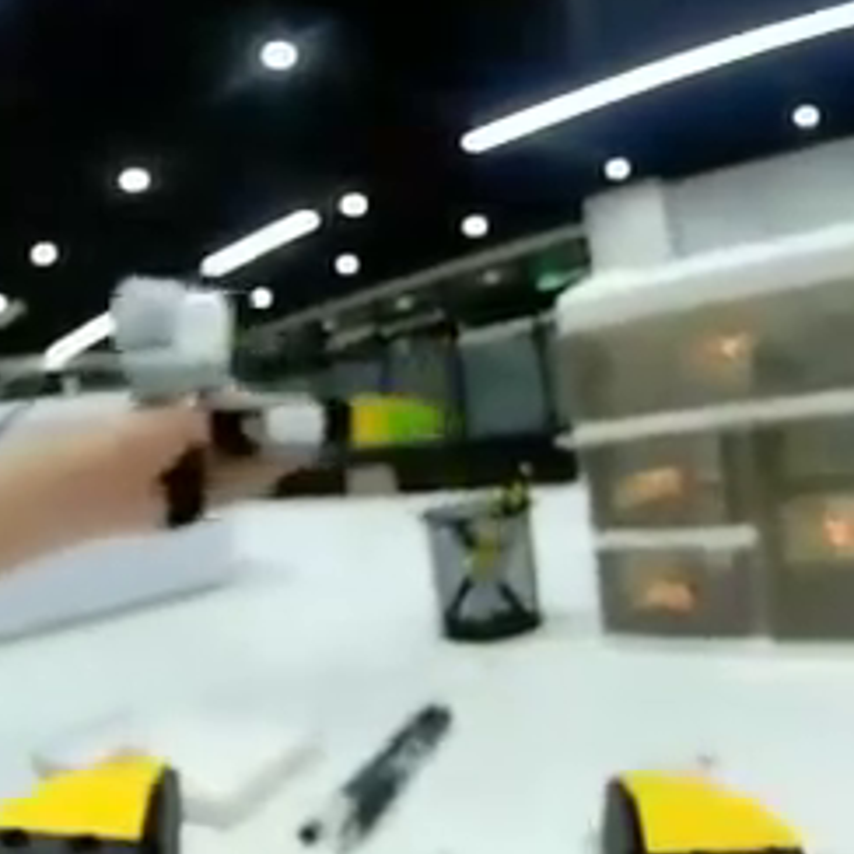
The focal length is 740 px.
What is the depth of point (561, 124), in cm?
440.8
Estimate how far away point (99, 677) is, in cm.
54.1
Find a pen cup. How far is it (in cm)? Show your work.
Pixel: (481, 530)
Opposite edges: (434, 572), (535, 561)
Apparent size = sqrt((535 - 434)^2 + (572 - 561)^2) = 102 px
Physical size: about 7.4 cm
Depth = focal length * physical size / apparent size = 740 * 7.4 / 102 = 53.7 cm
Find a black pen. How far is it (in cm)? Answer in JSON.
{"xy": [372, 789], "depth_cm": 30.5}
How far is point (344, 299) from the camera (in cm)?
568.4
